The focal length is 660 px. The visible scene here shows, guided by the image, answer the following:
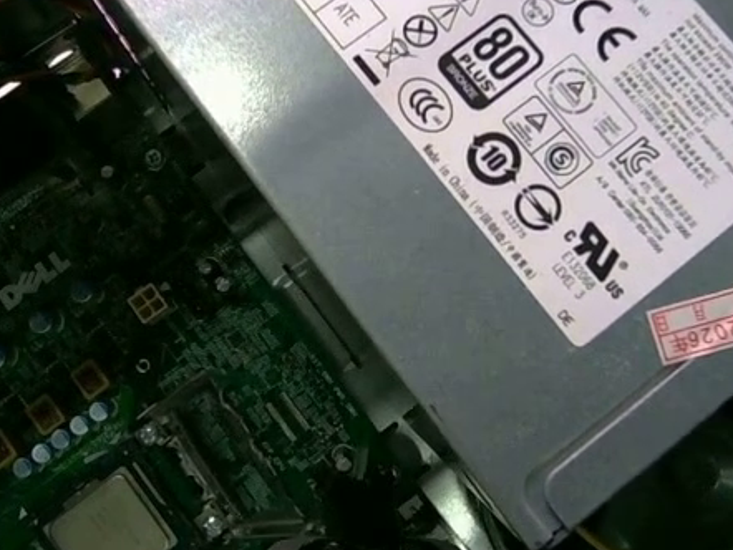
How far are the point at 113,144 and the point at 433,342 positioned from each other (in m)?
0.177

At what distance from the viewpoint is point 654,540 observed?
23.5 centimetres

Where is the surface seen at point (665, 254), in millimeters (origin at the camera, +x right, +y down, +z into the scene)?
(38, -3, 85)

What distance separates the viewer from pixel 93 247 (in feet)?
0.717

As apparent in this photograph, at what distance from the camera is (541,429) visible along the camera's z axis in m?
0.082

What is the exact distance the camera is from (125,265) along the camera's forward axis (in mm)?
219

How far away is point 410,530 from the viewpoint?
219 mm

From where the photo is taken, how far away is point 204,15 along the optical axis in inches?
3.31

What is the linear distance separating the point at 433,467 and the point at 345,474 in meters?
0.033

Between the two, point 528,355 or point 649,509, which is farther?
point 649,509

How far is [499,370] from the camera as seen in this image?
8.3 centimetres

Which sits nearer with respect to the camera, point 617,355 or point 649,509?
point 617,355

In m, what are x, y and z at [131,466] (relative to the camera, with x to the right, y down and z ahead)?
(-0.077, 0.063, 0.212)

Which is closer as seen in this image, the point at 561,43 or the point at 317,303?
the point at 561,43

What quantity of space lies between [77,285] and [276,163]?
152mm

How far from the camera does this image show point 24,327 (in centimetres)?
21.5

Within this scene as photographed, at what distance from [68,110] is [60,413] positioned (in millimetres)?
96
